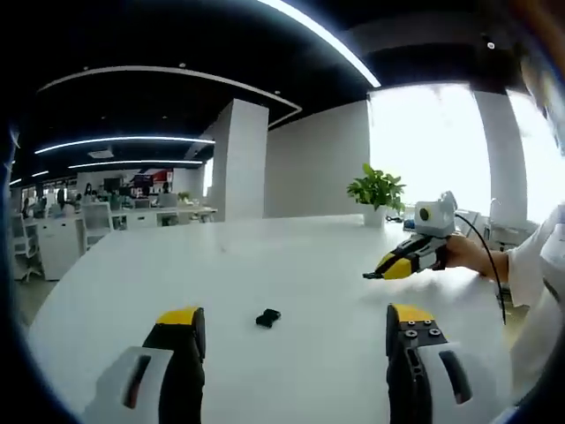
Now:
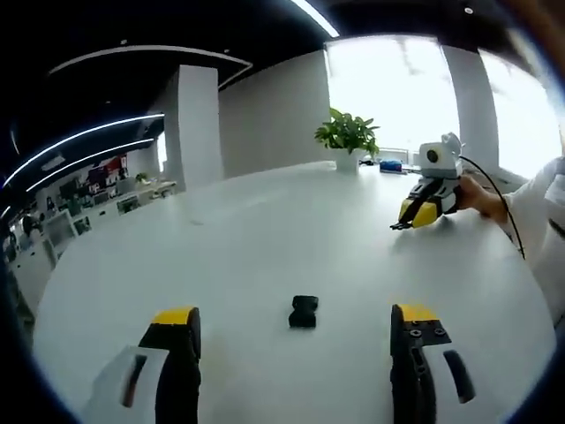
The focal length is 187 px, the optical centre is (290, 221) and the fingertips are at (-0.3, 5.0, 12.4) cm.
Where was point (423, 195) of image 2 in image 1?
[405, 251]
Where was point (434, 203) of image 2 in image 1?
[410, 260]
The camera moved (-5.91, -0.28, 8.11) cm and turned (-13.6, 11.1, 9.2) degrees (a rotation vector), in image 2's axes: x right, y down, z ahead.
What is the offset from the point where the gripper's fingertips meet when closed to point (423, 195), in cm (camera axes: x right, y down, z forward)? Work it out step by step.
In image 1: (405, 251)
Lens distortion: too large to triangulate
Depth ≈ 24.3 cm
Right of the camera ≈ 21.4 cm
Down from the camera ≈ -4.2 cm
From the fingertips = (right, down, depth) - fingertips = (21.4, -4.2, 24.3) - (-0.3, 5.0, 12.4) = (21.7, -9.2, 11.9) cm
Would the fingertips close on that exact spot? no
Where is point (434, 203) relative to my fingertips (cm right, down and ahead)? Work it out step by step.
In image 1: (410, 260)
Lens distortion: too large to triangulate
Depth ≈ 20.5 cm
Right of the camera ≈ 20.4 cm
Down from the camera ≈ -2.5 cm
From the fingertips = (right, down, depth) - fingertips = (20.4, -2.5, 20.5) - (-0.3, 5.0, 12.4) = (20.7, -7.5, 8.1) cm
Would the fingertips close on that exact spot? no
